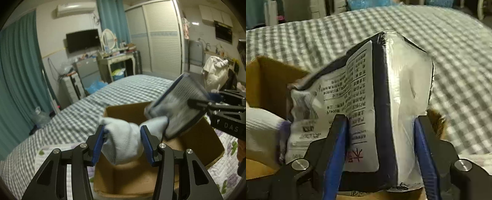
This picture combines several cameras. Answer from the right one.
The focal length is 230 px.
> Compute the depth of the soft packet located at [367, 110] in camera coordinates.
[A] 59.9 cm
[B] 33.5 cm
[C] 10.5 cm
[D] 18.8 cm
[C]
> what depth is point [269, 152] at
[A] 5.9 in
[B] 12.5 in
[A]
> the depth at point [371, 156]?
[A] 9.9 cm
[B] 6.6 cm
[A]
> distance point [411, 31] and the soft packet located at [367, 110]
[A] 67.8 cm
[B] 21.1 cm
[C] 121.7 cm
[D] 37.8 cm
[D]
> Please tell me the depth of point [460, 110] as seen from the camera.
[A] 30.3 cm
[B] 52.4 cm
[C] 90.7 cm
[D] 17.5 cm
[A]
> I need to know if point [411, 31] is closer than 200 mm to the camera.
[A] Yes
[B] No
[B]
